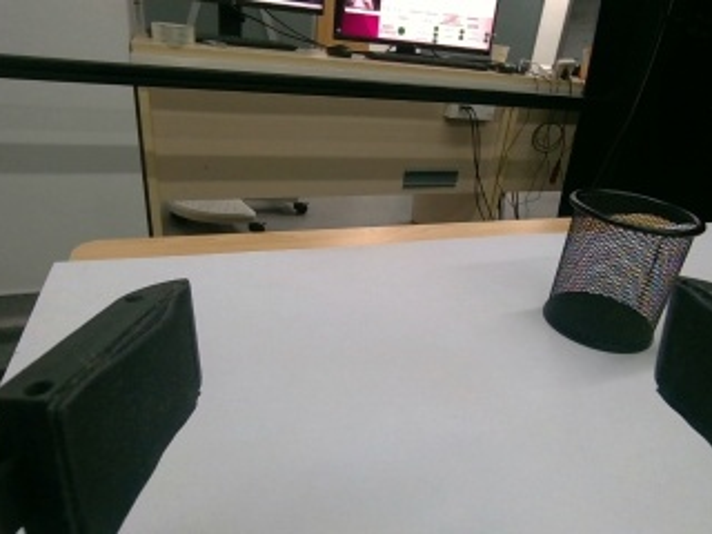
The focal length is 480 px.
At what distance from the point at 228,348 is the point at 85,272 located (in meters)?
0.158

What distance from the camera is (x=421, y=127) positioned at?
1568 mm

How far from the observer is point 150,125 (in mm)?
1313

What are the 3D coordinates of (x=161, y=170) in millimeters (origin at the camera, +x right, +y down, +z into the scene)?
(-552, -275, 1383)

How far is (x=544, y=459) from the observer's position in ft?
0.806

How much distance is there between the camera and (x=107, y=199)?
4.350 feet

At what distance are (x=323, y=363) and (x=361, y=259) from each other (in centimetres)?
16.5

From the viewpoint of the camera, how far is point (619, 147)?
1425 millimetres

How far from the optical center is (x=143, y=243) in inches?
19.66

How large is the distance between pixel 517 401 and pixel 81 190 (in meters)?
1.335

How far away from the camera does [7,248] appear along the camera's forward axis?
4.269 ft

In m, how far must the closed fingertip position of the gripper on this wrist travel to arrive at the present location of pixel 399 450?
0.158

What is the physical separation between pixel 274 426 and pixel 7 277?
1.413 metres

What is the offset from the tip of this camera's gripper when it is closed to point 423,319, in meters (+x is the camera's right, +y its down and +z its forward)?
(0.037, 0.033, 0.251)

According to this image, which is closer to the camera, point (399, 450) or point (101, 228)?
point (399, 450)

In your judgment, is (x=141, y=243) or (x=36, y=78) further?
(x=36, y=78)

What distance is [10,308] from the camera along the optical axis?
4.495 ft

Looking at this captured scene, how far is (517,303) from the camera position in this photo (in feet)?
1.308

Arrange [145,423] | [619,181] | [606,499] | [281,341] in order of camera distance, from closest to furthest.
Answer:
[145,423] < [606,499] < [281,341] < [619,181]

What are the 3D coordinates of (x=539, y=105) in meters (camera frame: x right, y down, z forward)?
(0.505, -0.443, 1.299)

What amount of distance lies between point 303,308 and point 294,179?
1.209 m

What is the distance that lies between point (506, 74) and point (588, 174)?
442 mm

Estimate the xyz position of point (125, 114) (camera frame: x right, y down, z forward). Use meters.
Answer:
(-0.592, -0.392, 1.253)

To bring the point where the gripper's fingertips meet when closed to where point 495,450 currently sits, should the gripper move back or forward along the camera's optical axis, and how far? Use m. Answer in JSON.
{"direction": "forward", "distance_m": 0.136}

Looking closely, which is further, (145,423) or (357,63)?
(357,63)

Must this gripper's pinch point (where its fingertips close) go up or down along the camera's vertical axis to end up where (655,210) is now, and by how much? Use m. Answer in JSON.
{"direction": "up", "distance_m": 0.049}

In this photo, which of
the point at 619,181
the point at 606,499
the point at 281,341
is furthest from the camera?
the point at 619,181
